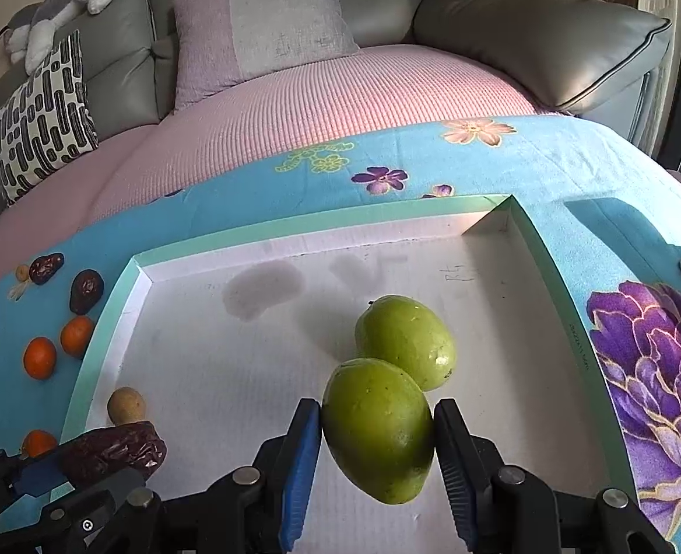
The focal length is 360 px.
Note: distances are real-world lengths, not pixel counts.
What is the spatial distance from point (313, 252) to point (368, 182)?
9.1cm

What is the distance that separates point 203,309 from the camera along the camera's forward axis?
0.238 metres

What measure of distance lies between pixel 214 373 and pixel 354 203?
16.7cm

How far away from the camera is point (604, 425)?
0.376ft

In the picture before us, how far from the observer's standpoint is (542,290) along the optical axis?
17.9 cm

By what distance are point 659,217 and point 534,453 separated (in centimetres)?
24.2

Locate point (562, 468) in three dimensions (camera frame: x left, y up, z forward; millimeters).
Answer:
(-101, -86, 123)

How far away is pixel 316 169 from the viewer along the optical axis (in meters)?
0.334

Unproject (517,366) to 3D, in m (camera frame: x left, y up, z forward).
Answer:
(-0.091, -0.045, 0.163)

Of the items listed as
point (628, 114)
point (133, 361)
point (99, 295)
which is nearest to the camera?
point (133, 361)

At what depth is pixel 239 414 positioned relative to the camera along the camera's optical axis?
17.8 cm

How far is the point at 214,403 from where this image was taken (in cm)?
18.5

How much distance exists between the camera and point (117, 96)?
0.760 m

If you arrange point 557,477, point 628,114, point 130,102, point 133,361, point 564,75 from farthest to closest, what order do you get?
1. point 130,102
2. point 628,114
3. point 564,75
4. point 133,361
5. point 557,477

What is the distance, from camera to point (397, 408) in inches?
4.09

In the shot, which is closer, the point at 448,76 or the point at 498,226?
the point at 498,226

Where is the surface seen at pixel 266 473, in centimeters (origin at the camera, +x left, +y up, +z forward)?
(2.0, -4.8, 7.8)

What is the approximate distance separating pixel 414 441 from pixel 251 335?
0.138 m

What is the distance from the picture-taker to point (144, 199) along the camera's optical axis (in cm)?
42.8

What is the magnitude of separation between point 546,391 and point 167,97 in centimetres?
104.6

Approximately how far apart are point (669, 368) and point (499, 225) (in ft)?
0.484

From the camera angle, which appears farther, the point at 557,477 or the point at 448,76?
the point at 448,76

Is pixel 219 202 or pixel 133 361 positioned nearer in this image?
pixel 133 361
